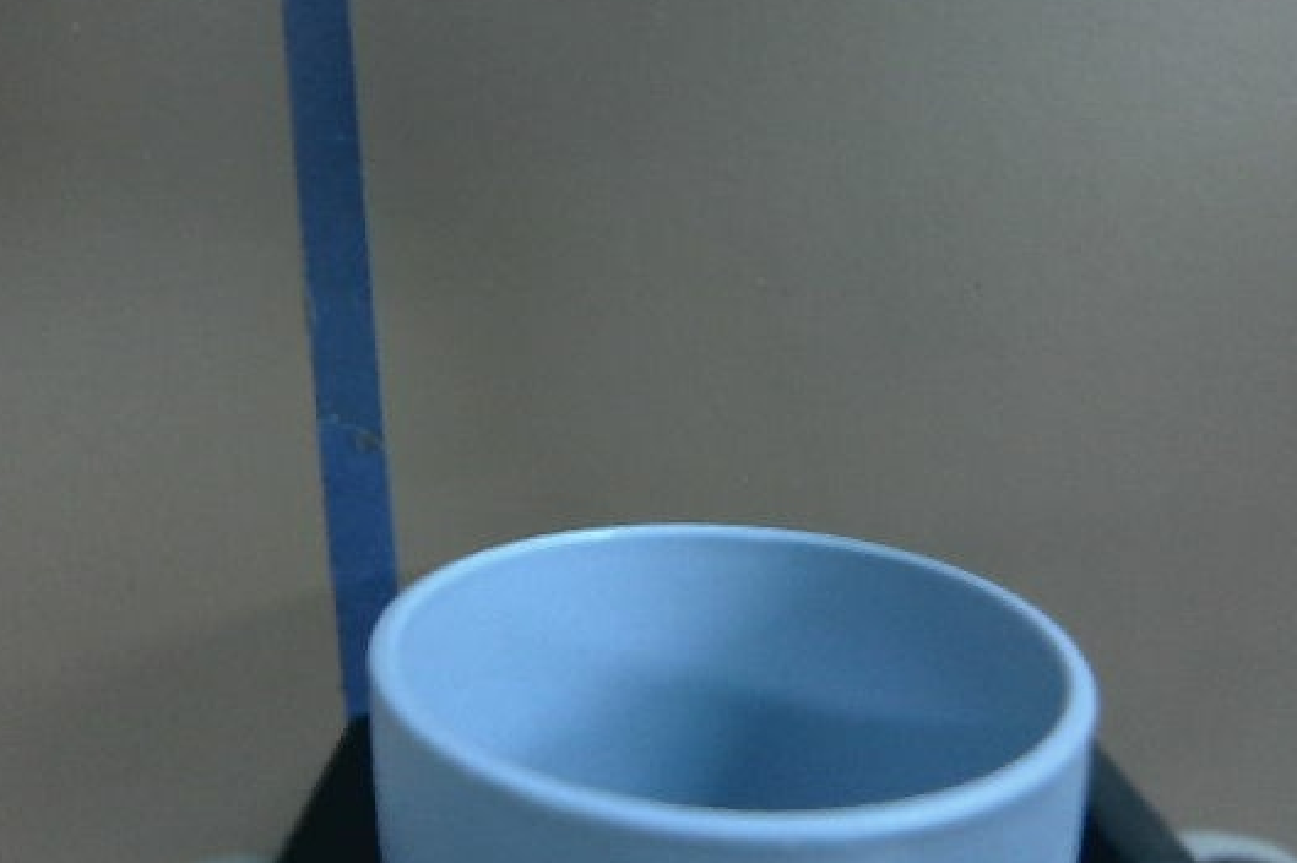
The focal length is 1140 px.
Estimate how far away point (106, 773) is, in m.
0.175
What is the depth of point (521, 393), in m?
0.184
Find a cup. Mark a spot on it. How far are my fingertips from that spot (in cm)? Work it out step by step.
Where the fingertips would meet: pixel (700, 749), depth ≈ 16.0 cm
Cup: pixel (650, 722), depth ≈ 16.3 cm
Forward = object depth − fingertip depth = 16.3 − 16.0 = 0.3 cm
Right of the fingertips ≈ -0.7 cm
Down from the fingertips ≈ -0.3 cm
Total distance = √(forward² + right² + down²) = √(0.3² + (-0.7)² + (-0.3)²) = 0.8 cm
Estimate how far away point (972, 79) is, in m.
0.194
